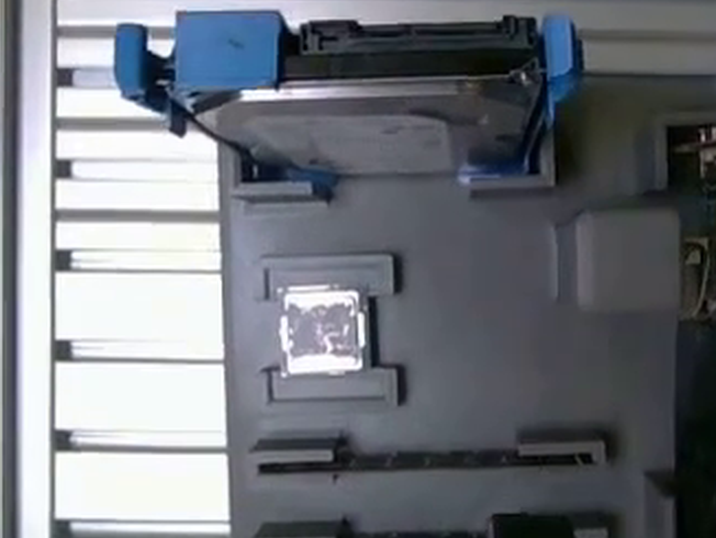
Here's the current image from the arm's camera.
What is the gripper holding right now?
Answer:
Nothing; no gripper is visible
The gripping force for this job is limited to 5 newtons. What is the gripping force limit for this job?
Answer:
The gripping force is limited to 5 newtons.
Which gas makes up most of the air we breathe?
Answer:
Nitrogen
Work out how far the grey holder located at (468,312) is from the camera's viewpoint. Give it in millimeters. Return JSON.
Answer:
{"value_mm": 365}
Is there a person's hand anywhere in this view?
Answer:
No, there is no hand in view.
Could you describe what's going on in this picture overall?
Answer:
A grey panel with raised brackets and slots holds what look like computer parts, including a shiny square piece and a metallic drive-like unit with blue ends. Bright white slats separated by grey bars run down the left side, and some dark, cluttered parts show at the right edge.
